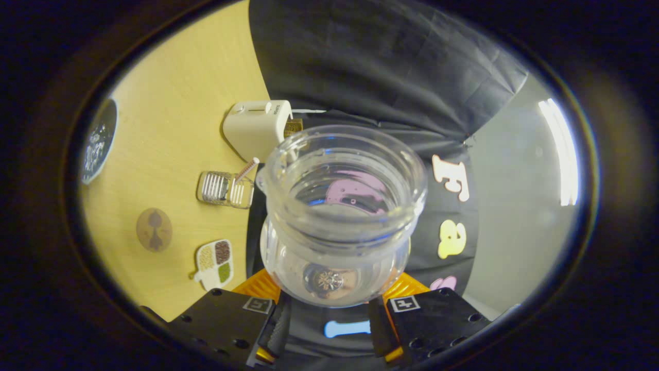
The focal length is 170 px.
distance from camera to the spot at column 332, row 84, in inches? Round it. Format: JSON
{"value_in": 27}

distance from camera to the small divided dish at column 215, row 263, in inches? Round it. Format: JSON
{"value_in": 12}

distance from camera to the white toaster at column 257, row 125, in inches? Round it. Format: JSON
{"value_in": 13}

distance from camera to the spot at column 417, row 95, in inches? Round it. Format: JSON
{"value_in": 27}

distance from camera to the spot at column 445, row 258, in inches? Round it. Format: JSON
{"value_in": 28}

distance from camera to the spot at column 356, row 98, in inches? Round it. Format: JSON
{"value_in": 30}

